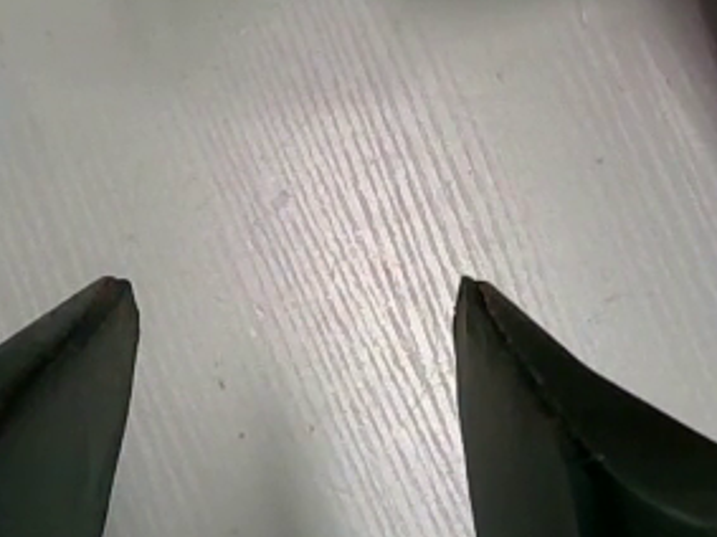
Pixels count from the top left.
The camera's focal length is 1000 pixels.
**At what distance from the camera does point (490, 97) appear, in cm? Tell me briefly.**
Depth: 27.9 centimetres.

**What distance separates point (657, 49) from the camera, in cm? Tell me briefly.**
28.7 centimetres or so.

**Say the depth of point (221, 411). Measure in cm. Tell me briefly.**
25.5 centimetres, roughly.

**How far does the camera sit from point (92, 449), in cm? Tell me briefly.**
12.5 centimetres.

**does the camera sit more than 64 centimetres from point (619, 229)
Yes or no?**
no

